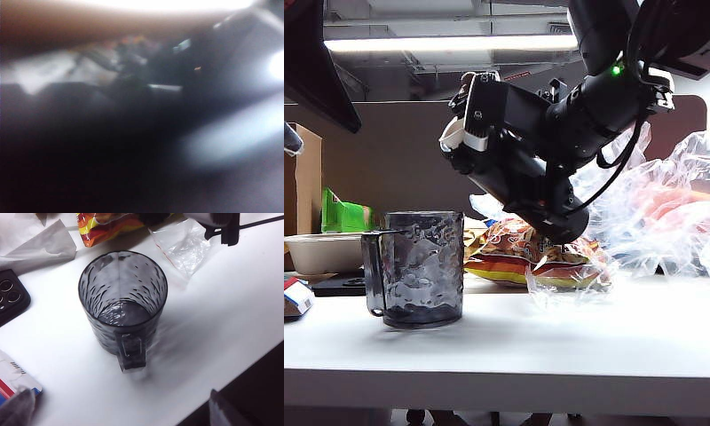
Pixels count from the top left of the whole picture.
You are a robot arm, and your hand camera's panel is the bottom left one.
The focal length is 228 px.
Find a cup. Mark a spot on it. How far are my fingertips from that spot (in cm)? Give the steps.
Where the fingertips would meet: pixel (118, 398), depth ≈ 9.5 cm
Cup: pixel (122, 298), depth ≈ 28.0 cm
Forward = object depth - fingertip depth = 28.0 - 9.5 = 18.5 cm
Right of the fingertips ≈ -1.3 cm
Down from the fingertips ≈ -4.8 cm
Straight-line distance = √(forward² + right² + down²) = √(18.5² + (-1.3)² + (-4.8)²) = 19.2 cm
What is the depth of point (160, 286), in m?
0.21
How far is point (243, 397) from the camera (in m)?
0.25
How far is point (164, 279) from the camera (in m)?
0.20
